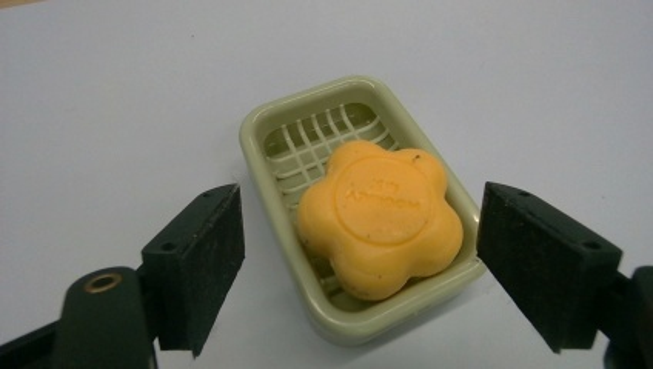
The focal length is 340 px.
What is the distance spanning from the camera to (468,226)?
0.144m

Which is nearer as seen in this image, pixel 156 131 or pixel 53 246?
pixel 53 246

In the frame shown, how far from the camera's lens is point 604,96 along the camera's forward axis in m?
0.219

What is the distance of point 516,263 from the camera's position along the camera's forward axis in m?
0.080

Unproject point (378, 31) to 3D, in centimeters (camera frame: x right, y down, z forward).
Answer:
(3.9, -11.6, 25.2)

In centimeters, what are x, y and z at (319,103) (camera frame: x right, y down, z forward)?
(-0.4, -4.4, 18.3)

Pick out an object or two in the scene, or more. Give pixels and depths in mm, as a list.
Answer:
- pale green slatted soap dish (262,134): 176 mm
- orange flower-shaped soap (381,214): 123 mm

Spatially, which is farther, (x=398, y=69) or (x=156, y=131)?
(x=398, y=69)

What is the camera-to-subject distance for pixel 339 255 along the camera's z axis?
0.397 ft

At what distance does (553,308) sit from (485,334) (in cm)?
9.4

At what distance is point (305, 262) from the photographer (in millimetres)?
136

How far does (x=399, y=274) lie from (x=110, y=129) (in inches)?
7.75

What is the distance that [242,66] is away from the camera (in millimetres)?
235

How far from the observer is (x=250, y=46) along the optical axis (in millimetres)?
245

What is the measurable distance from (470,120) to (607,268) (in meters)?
0.162

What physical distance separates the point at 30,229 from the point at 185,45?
0.508 feet

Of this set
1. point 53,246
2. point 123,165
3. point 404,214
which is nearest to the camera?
point 404,214

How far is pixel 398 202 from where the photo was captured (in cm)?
12.6
